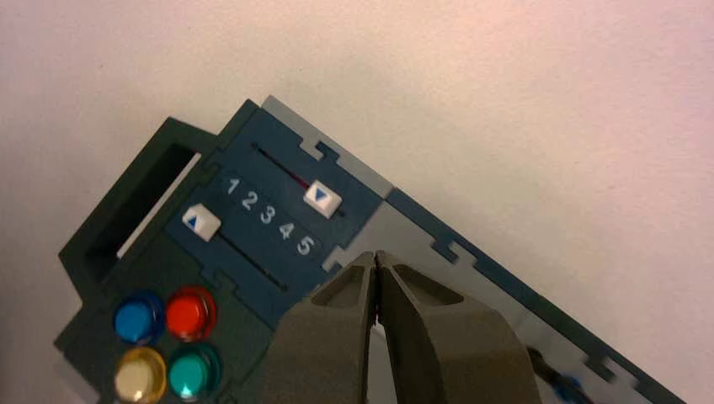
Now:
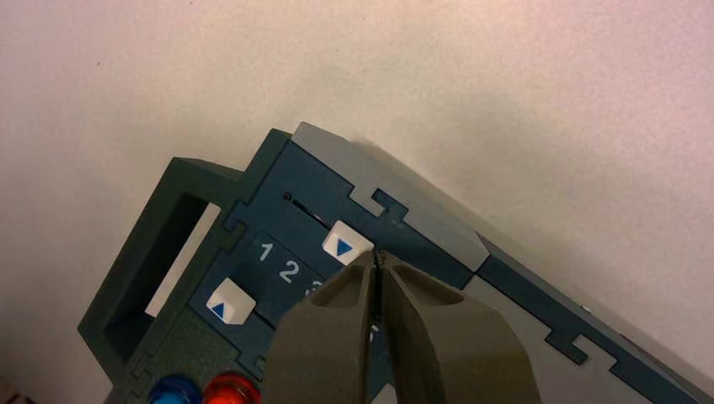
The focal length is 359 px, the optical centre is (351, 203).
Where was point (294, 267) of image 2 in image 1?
[254, 197]
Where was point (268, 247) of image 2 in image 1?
[235, 182]
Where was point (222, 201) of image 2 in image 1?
[203, 149]
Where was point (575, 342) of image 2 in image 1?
[450, 246]
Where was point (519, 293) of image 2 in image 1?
[414, 213]
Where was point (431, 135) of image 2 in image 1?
[367, 134]
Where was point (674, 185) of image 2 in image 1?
[535, 176]
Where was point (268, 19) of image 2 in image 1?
[249, 44]
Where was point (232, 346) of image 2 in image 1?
[197, 262]
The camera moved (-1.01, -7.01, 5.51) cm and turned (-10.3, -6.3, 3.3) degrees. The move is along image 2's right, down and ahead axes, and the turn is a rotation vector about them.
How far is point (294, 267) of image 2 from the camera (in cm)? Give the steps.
Match in image 1: (254, 197)
Lens distortion: small
Corrected for the turn = (254, 197) rotated by (10.3, 6.3, -3.3) degrees = (292, 137)
Disparity in y = 137 - 267 = -130 px
Pixels from centre = 137 - 203 = -66 px
Depth = (focal length × move down - pixels from centre × move ahead) / disparity = (359 × (-7.01) - (-66) × 5.51) / (-130) = (-2516.59 - (-363.66)) / (-130) = -2152.93 / (-130) = 16.6 cm
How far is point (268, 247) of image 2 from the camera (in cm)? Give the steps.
Match in image 1: (235, 182)
Lens distortion: small
Corrected for the turn = (235, 182) rotated by (10.3, 6.3, -3.3) degrees = (272, 123)
Disparity in y = 123 - 247 = -124 px
Pixels from centre = 123 - 203 = -80 px
Depth = (focal length × move down - pixels from centre × move ahead) / disparity = (359 × (-7.01) - (-80) × 5.51) / (-124) = (-2516.59 - (-440.8)) / (-124) = -2075.79 / (-124) = 16.7 cm
